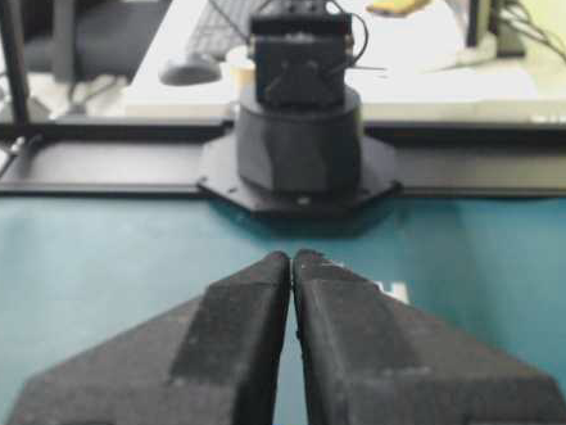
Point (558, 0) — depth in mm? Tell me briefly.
Approximately 2153 mm.
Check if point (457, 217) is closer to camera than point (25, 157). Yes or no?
Yes
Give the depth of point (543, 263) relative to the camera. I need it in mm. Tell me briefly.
About 644 mm from the camera.
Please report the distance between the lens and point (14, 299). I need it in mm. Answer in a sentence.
It's roughly 599 mm from the lens.
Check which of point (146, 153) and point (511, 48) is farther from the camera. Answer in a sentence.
The more distant is point (511, 48).
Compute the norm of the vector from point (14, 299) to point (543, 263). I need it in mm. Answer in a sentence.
My estimate is 398 mm.
